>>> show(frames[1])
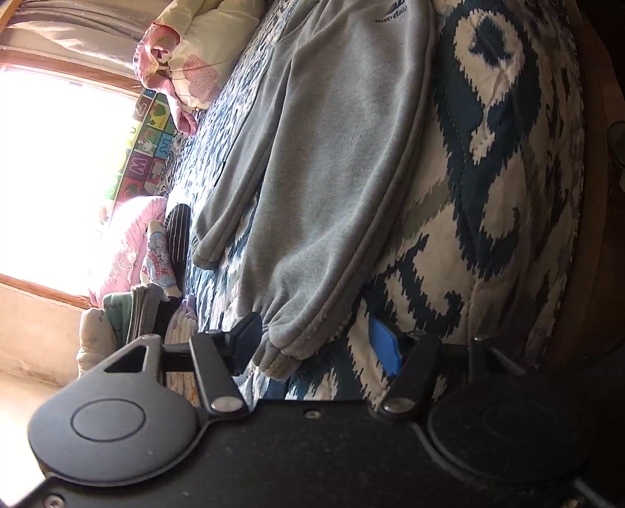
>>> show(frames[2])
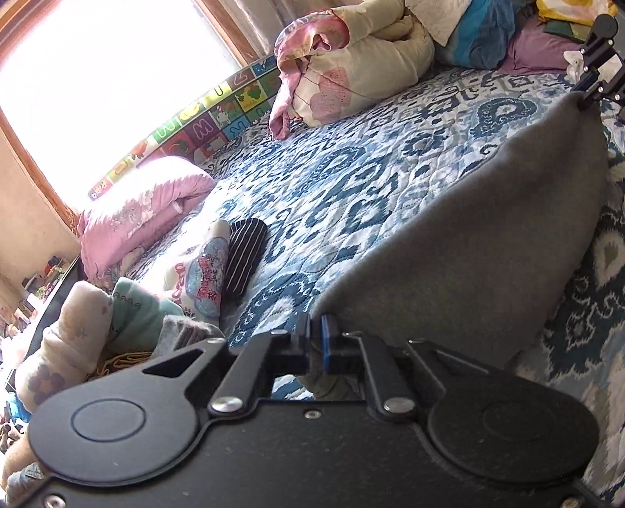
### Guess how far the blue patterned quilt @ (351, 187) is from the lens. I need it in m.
0.529 metres.

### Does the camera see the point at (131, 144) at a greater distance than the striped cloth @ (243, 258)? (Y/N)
Y.

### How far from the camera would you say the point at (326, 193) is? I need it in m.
0.563 metres.

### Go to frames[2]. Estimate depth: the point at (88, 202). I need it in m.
1.299 metres.

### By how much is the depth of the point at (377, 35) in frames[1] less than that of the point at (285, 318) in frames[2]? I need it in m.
0.175 metres.

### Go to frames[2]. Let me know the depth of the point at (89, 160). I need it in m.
1.298 metres.

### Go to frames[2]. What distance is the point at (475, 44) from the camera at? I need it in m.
0.679 metres.

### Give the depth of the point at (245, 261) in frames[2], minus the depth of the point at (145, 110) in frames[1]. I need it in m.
-0.967 metres.

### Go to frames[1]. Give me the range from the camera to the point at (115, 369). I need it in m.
0.071 metres.

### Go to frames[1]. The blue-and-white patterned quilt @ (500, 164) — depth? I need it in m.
0.131 metres.

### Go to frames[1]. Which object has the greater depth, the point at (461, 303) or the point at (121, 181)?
The point at (121, 181).

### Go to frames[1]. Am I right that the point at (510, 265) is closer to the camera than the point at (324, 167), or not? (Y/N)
Y.

